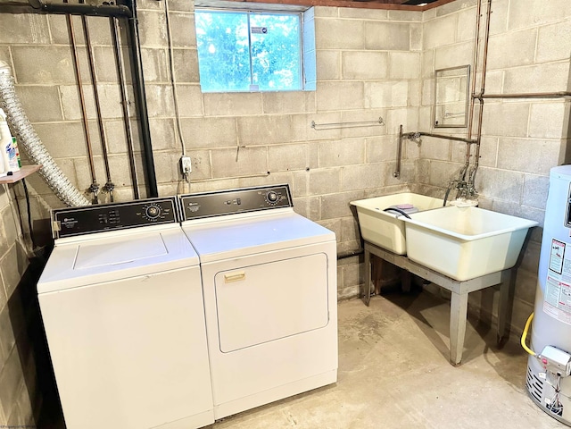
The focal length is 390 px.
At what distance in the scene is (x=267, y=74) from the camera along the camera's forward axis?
2.76m

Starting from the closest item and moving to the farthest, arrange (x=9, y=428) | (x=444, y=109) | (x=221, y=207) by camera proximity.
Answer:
(x=9, y=428) → (x=221, y=207) → (x=444, y=109)

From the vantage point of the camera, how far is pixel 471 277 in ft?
7.08

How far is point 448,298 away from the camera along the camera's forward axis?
10.0 feet

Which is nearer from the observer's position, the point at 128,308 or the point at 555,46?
the point at 128,308

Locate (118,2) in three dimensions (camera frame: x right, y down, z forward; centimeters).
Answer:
(-91, -115, 214)

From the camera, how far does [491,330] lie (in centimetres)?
263

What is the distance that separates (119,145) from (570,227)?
2324 millimetres

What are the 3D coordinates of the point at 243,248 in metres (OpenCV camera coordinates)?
(-0.19, 0.15, 1.79)

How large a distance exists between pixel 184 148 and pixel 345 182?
1.19 meters

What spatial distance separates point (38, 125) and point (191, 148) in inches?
32.1

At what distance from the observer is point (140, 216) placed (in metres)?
2.16

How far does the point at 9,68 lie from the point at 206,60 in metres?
1.10

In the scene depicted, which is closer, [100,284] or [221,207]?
[100,284]

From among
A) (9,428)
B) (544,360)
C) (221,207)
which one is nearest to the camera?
(9,428)

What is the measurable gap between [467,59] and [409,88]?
1.51ft

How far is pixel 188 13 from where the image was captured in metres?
2.28

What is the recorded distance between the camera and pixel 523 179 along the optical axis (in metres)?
2.35

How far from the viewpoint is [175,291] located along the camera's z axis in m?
1.68

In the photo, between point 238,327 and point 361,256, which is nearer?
point 238,327

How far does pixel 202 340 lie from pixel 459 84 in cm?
231

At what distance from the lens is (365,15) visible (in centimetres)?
272

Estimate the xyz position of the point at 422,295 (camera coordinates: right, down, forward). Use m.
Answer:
(1.11, 0.65, 3.20)
